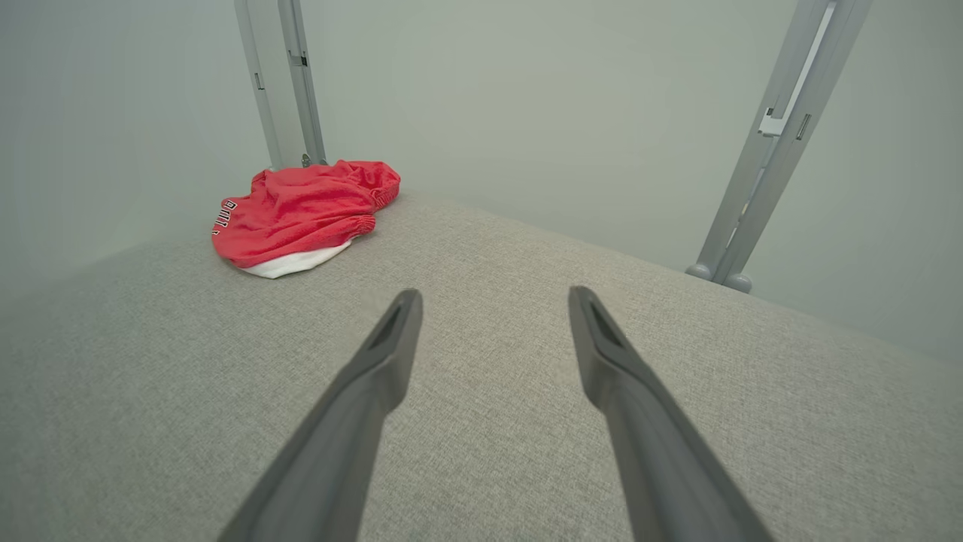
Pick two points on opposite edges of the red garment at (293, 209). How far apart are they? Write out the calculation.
Physical size: about 21.7 cm
Edges: (212, 229), (398, 185)
Size in the image = sqrt((398 - 212)^2 + (229 - 185)^2) = 191 px
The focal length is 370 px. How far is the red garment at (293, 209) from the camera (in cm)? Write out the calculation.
Distance from the camera = focal length * physical size / size in the image = 370 * 21.7 / 191 = 42.0 cm
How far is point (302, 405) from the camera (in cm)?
22.6
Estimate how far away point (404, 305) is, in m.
0.098
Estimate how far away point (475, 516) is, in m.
0.177
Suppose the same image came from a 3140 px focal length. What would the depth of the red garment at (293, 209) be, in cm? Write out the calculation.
Distance from the camera = focal length * physical size / size in the image = 3140 * 21.7 / 191 = 356.7 cm
